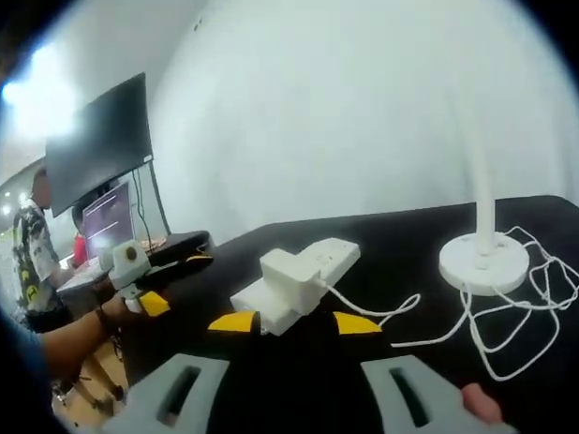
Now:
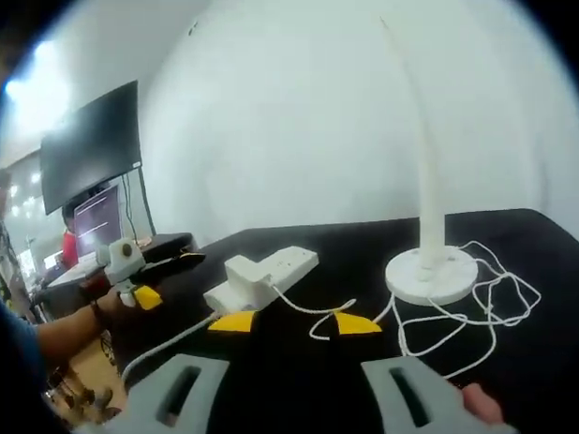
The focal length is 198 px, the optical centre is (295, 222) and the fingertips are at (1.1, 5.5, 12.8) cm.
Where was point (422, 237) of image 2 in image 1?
[479, 223]
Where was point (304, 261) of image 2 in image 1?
[347, 253]
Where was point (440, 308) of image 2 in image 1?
[505, 297]
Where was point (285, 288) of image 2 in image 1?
[332, 284]
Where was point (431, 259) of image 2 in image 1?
[488, 245]
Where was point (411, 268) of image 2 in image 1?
[467, 256]
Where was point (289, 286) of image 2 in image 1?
[334, 282]
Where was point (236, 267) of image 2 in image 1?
[272, 263]
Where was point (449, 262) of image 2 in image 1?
[499, 249]
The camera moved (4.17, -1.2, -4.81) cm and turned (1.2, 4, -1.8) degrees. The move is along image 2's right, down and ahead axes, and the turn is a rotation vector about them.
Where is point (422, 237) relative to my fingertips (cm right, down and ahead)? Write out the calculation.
In image 1: (479, 223)
Lens distortion: too large to triangulate
Depth by eye ≈ 21.9 cm
Right of the camera ≈ 16.5 cm
Down from the camera ≈ 2.0 cm
From the fingertips = (right, down, depth) - fingertips = (16.5, 2.0, 21.9) - (1.1, 5.5, 12.8) = (15.4, -3.5, 9.1) cm
Between the fingers? no
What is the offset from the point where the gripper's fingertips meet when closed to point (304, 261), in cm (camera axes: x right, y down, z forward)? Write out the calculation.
In image 1: (347, 253)
Lens distortion: small
Corrected for the turn = (347, 253) rotated by (-1.2, -4, 1.8) degrees = (332, 258)
Disparity in x = 332 - 304 = 28 px
Pixels from centre = 332 - 295 = 37 px
Depth = (focal length × move right - pixels from centre × move ahead) / disparity = (198 × 4.17 - 37 × (-4.81)) / 28 = (825.66 - (-177.97)) / 28 = 1003.63 / 28 = 35.8 cm
Right of the camera = (x - centre x) × depth / focal length = (304 - 295) × 35.8 / 198 = 1.6 cm
Down from the camera = (y - centre y) × depth / focal length = (261 - 222) × 35.8 / 198 = 7.1 cm
From the fingertips = (right, down, depth) - fingertips = (1.6, 7.1, 35.8) - (1.1, 5.5, 12.8) = (0.5, 1.6, 23.0) cm
Between the fingers? no
